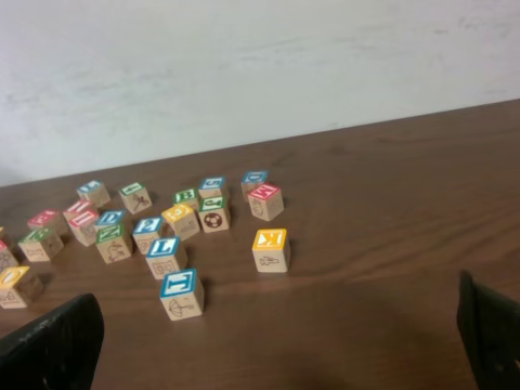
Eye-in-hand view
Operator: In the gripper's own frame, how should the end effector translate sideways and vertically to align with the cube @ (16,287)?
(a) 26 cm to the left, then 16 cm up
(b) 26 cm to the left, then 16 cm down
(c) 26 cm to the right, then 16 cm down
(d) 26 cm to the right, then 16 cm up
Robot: (b)
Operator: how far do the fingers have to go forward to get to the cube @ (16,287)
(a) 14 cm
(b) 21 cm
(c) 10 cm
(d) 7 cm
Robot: (b)
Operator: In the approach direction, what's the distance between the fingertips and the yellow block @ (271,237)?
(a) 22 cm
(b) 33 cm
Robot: (a)
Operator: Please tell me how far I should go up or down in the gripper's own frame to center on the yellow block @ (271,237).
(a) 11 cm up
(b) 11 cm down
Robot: (b)
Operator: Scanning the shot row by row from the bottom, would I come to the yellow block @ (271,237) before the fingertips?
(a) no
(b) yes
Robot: (a)
